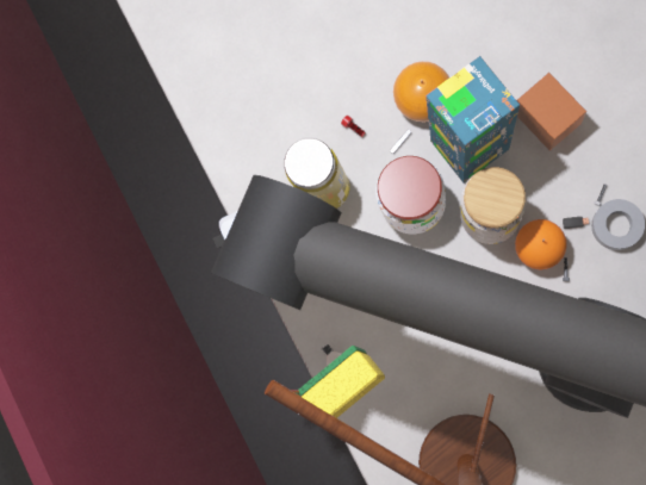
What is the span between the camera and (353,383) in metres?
0.763

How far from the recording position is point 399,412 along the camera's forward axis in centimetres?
115.2

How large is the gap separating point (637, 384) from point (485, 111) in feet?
1.124

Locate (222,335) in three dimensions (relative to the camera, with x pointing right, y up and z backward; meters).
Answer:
(-0.214, -0.198, -1.968)

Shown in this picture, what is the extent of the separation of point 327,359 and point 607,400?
0.349m

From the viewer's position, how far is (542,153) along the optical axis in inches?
46.21

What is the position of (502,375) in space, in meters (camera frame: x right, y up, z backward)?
(0.223, -0.166, -1.140)

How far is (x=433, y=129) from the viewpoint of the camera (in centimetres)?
111.0

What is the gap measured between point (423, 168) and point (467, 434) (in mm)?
329

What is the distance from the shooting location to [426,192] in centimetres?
108.4

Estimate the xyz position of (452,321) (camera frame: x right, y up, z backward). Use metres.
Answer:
(0.118, -0.072, -0.838)

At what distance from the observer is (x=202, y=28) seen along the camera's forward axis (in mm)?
1264

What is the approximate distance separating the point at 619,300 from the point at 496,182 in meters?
0.233

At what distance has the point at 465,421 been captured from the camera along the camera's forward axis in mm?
1125

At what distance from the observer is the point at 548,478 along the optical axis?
111.5 centimetres

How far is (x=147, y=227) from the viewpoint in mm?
2026

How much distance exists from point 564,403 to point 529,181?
0.281 m
